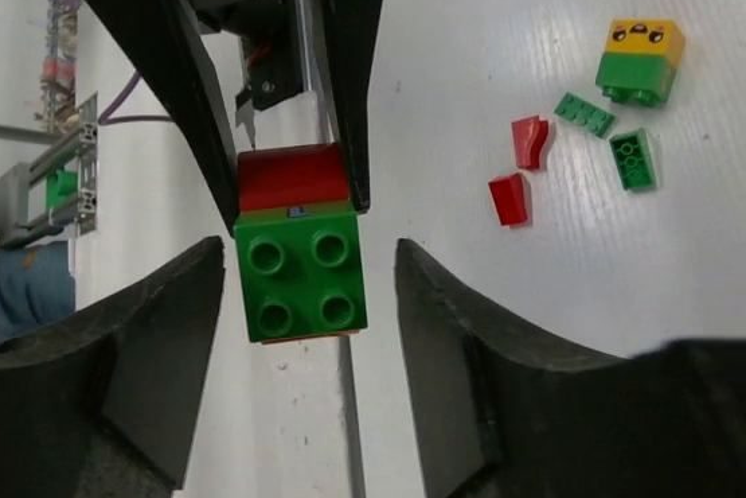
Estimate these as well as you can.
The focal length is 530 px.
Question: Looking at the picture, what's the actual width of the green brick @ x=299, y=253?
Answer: about 3.1 cm

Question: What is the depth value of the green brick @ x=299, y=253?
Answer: about 13.4 cm

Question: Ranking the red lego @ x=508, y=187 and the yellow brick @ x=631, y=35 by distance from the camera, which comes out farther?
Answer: the red lego

